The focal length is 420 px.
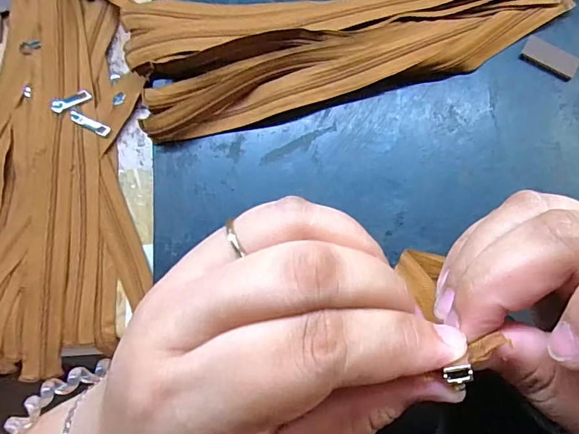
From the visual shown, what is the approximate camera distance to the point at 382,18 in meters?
0.367

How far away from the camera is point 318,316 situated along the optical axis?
0.106 metres

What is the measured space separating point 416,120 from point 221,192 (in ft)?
0.603

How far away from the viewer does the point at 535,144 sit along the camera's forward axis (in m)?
0.343

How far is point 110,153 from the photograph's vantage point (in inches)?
16.79

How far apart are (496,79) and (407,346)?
330 millimetres

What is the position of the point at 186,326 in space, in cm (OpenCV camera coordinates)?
(-2.5, 2.8, 11.2)

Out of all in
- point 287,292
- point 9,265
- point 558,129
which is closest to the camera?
point 287,292

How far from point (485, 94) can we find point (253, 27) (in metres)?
0.213

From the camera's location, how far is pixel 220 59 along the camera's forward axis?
375mm

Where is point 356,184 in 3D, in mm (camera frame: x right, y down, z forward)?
(60, -28, 366)

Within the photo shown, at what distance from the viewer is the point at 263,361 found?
103 mm

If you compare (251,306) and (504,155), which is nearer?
(251,306)

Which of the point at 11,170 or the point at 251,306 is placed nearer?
the point at 251,306

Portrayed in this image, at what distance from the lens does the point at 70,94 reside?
42.8 centimetres

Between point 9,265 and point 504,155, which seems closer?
point 504,155

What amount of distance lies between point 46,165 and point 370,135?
0.962 feet

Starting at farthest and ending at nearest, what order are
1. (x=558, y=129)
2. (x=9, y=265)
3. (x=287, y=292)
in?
(x=9, y=265)
(x=558, y=129)
(x=287, y=292)

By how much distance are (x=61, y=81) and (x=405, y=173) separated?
1.086 ft

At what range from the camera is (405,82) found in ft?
1.204

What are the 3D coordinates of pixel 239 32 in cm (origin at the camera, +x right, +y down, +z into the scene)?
(-4.1, -16.1, 37.7)

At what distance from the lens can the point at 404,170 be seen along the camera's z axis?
359 mm

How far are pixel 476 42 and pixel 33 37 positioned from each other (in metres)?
0.410
